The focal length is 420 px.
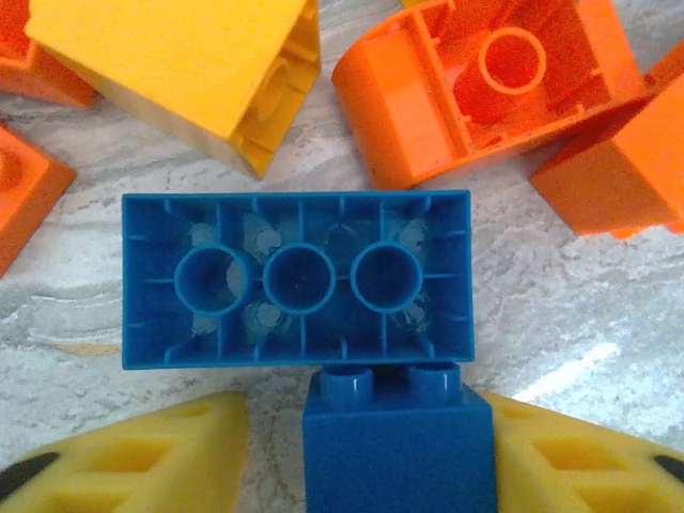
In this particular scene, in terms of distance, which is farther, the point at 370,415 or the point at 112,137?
the point at 112,137

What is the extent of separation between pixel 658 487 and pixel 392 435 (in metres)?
0.036

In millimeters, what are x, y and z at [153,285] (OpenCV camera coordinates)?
(-38, 6, 82)

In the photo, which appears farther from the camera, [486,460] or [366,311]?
[366,311]

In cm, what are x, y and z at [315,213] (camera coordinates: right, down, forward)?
(-0.7, -1.0, 9.2)

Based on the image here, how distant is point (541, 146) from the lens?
0.321 feet

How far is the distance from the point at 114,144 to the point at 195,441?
72 millimetres

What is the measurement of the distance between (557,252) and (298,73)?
74 millimetres

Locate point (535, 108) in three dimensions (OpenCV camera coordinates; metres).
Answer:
(0.044, -0.035, 0.097)

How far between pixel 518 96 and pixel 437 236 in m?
0.032

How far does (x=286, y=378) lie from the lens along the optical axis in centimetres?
9.8

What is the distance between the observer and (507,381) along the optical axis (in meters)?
0.100

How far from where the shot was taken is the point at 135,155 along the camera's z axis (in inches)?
3.90

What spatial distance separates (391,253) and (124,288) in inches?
1.97

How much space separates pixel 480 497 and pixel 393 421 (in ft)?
0.063

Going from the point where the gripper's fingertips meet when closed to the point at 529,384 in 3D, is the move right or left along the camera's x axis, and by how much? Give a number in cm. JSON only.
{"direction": "right", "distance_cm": 4.2}

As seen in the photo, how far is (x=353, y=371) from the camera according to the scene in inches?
2.95

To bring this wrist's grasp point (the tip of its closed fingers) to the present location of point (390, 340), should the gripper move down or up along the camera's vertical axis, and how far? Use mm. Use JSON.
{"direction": "up", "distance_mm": 17}

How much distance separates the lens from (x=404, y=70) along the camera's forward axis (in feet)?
0.268

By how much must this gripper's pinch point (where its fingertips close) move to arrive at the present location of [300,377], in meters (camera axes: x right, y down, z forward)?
(-0.012, -0.007, 0.005)

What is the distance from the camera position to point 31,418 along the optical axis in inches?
3.77

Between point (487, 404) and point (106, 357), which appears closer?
point (487, 404)

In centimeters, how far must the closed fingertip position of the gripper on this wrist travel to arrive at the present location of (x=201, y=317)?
4.1

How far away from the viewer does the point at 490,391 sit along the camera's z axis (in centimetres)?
10.0

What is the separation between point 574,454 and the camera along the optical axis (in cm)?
7.0
